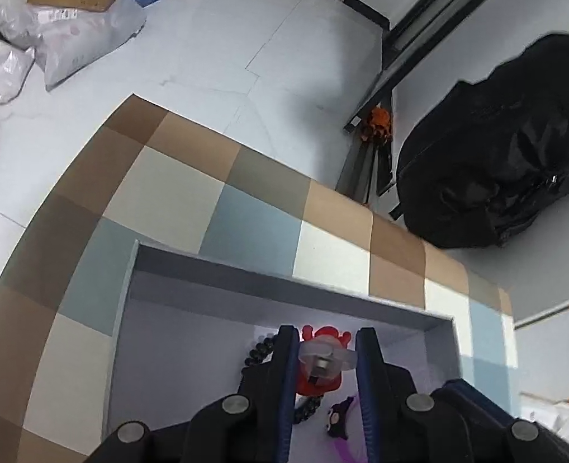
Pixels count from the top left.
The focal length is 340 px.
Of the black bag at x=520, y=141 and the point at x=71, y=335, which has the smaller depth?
point at x=71, y=335
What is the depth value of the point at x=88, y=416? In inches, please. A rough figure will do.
5
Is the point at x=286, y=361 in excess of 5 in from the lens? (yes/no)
no
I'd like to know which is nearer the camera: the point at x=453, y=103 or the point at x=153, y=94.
point at x=453, y=103
